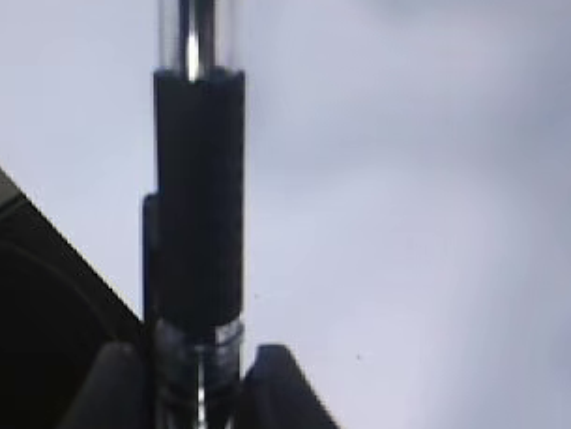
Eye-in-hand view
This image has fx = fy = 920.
How much is the distance from the spot at (x=279, y=414) to the pen at (x=195, y=197)? Reply in plain English. The distance of the spot at (x=279, y=414) from the pen at (x=195, y=197) is about 25 mm.
is the pen at (x=195, y=197) behind the spot at (x=491, y=248) depth-wise
Write 1 for yes and 0 for no. 0
Tell me how far into the scene the spot at (x=279, y=414) sits, measured from the camera. Reply in plain English. The spot at (x=279, y=414) sits 97 mm from the camera.
Guess how far the spot at (x=300, y=420) is from the lens. Reply in plain English. Measured from the camera, the spot at (x=300, y=420) is 96 mm away.
distance from camera to the spot at (x=154, y=332)? Reply in plain English. As far as I can tell, the spot at (x=154, y=332) is 110 mm from the camera.
Estimate how far the spot at (x=154, y=332) lies from the spot at (x=300, y=420) in the physical scene. Reply in plain English. In the real scene, the spot at (x=300, y=420) and the spot at (x=154, y=332) are separated by 23 mm, point to point.
Would the spot at (x=545, y=274) be more than 600 mm from the camera in this shot? Write 1 for yes and 0 for no. 0
Give me the depth of the spot at (x=558, y=14). Reply in plain English. From the lens, the spot at (x=558, y=14) is about 292 mm away.
